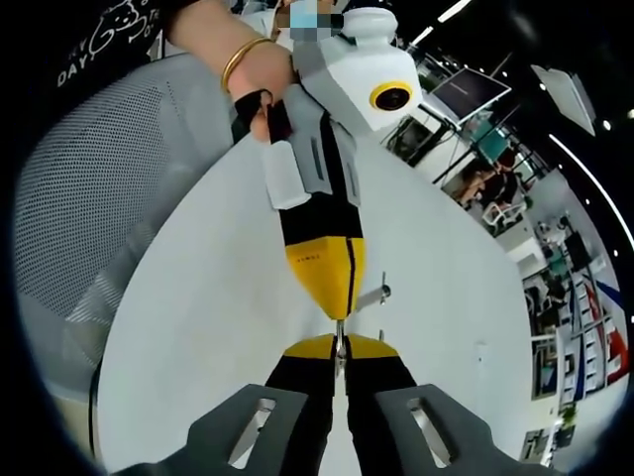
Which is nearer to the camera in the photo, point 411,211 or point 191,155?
point 191,155

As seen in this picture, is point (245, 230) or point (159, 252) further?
point (245, 230)

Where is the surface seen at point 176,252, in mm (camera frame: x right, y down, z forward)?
(-164, 11, 182)

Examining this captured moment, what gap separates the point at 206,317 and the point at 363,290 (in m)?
0.19

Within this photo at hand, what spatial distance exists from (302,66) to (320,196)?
0.08m

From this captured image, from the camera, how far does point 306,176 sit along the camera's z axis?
9.1cm

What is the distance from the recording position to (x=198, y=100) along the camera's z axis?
0.20 metres

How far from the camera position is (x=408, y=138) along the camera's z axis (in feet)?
6.87

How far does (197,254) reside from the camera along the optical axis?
7.62 inches

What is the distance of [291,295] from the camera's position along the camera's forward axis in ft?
0.73

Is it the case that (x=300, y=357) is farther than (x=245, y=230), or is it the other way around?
(x=245, y=230)

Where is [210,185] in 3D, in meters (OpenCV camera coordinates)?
(-0.157, -0.074, 0.238)

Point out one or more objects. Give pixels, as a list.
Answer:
- cotter pin [339, 342]

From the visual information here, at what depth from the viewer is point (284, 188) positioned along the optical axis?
0.09 metres

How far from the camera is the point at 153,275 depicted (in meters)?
0.16

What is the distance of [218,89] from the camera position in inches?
8.65

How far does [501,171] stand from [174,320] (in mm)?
2366

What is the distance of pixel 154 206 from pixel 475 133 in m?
2.01
